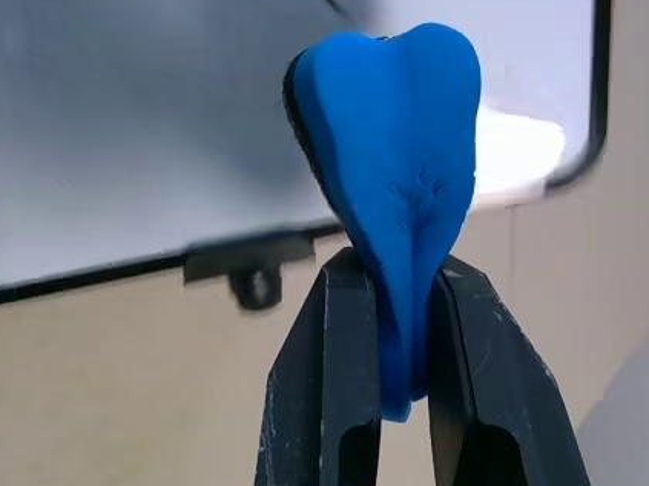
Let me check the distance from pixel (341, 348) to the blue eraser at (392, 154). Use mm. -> Roughly 34 millimetres.
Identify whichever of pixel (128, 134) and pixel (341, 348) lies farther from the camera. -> Pixel (128, 134).
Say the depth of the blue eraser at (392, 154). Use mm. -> Roughly 102 millimetres.
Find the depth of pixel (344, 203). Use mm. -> Roughly 104 millimetres.
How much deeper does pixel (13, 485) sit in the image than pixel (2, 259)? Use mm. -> Roughly 36 millimetres.
